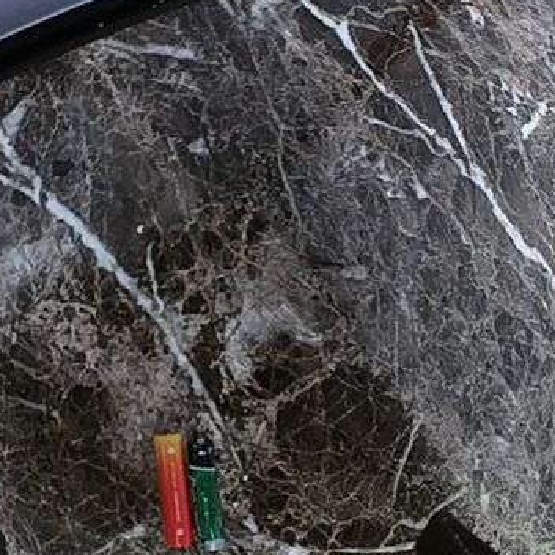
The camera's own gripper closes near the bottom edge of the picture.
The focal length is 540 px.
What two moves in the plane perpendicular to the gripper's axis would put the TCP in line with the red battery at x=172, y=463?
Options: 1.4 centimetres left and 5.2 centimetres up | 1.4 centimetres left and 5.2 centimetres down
1.4 centimetres left and 5.2 centimetres down
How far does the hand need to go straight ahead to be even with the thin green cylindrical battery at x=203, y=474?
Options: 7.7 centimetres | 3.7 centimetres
7.7 centimetres
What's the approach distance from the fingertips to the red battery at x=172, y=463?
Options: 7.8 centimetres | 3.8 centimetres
7.8 centimetres
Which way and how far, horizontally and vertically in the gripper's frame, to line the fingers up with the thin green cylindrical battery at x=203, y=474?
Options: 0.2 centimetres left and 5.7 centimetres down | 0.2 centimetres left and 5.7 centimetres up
0.2 centimetres left and 5.7 centimetres down
